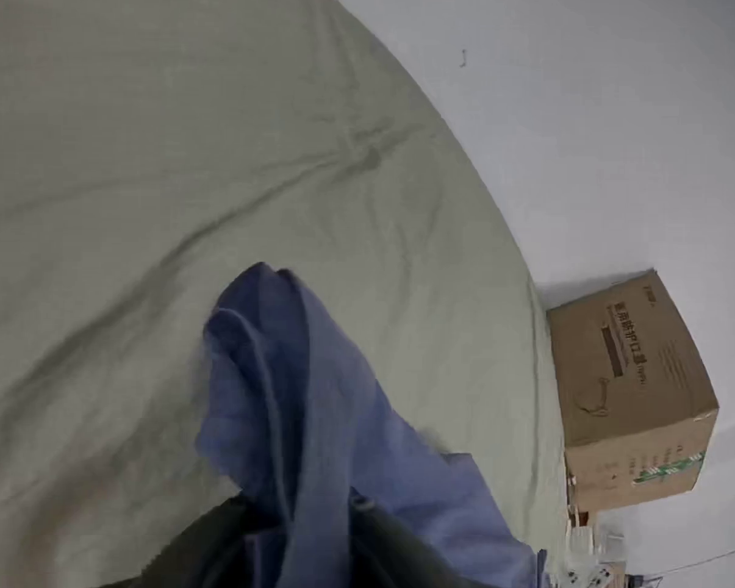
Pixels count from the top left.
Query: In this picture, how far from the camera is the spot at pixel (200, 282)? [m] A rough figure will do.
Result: 0.12 meters.
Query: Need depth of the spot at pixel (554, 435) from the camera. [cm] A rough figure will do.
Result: 68 centimeters.
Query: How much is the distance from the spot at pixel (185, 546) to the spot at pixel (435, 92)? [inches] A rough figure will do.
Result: 44 inches.
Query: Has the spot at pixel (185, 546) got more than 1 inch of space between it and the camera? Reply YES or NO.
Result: YES.
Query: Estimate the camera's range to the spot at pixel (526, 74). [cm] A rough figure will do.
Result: 83 centimeters.
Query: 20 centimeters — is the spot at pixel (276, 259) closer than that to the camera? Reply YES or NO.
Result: YES.
